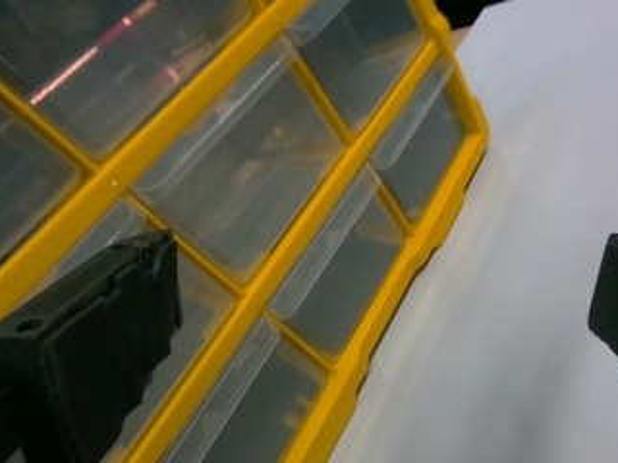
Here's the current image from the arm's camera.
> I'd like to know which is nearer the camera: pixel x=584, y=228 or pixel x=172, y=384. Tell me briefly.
Of pixel x=584, y=228 and pixel x=172, y=384, the shallower in depth is pixel x=172, y=384.
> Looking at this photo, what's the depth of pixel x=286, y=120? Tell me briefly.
The range from the camera to pixel x=286, y=120 is 24.2 centimeters.
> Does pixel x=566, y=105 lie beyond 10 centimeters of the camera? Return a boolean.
True
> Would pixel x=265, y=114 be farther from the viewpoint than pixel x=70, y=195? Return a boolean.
True
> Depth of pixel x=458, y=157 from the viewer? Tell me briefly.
Pixel x=458, y=157 has a depth from the camera of 35.5 centimeters.
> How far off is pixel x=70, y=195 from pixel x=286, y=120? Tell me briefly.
The distance separating pixel x=286, y=120 and pixel x=70, y=195 is roughly 11.7 centimeters.
